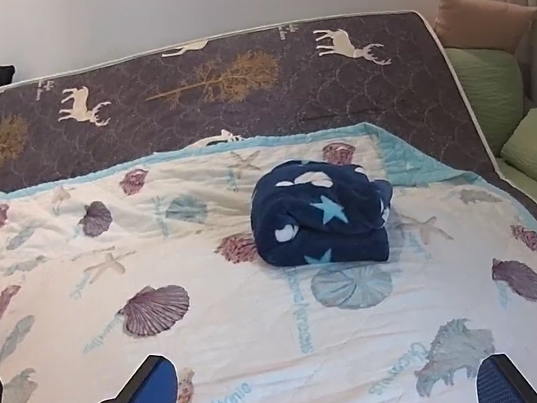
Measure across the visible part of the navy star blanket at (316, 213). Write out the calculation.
Physical span ≈ 20.2 cm
Opposite edges: (251, 213), (388, 213)
Span in the image = 388 − 251 = 137 px
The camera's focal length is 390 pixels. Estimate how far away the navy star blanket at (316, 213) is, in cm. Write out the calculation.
Distance from the camera = focal length × physical span / span in the image = 390 × 20.2 / 137 = 57.5 cm
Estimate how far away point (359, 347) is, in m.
0.409
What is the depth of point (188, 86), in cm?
114.4
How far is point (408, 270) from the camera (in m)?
0.556
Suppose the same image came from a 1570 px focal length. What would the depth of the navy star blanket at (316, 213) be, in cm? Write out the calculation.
Distance from the camera = focal length × physical span / span in the image = 1570 × 20.2 / 137 = 231.5 cm
